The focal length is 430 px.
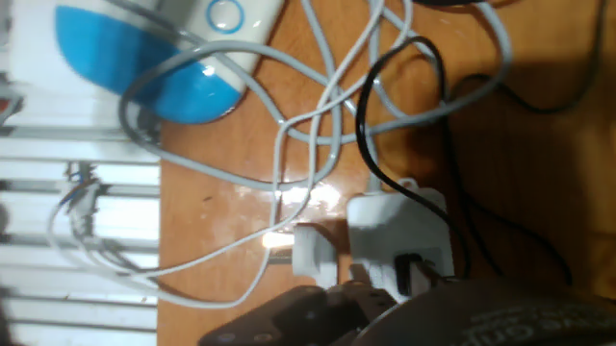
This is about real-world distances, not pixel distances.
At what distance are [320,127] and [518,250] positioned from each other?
178 millimetres

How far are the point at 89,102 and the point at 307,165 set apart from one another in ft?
0.604

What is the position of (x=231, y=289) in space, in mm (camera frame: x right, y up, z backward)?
(-65, -91, -345)

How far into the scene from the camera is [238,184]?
338 millimetres

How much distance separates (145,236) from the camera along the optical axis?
352 mm

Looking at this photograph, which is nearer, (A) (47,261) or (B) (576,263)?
(B) (576,263)

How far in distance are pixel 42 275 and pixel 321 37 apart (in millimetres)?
297

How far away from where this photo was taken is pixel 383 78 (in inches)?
13.40

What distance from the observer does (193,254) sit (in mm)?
347

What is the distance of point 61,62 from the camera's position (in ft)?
1.158

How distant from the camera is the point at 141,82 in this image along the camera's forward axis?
0.312m

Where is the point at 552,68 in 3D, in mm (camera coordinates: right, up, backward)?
(182, 81, -334)

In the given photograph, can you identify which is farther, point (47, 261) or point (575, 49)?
point (47, 261)

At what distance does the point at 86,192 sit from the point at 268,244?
0.489 feet

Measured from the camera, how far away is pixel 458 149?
336 mm

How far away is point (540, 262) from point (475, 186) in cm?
7.5

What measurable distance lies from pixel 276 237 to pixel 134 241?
0.118 meters

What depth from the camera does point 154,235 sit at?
35.1cm

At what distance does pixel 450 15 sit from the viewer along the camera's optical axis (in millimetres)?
339

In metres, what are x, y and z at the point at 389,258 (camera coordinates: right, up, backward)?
(0.053, -0.059, -0.308)
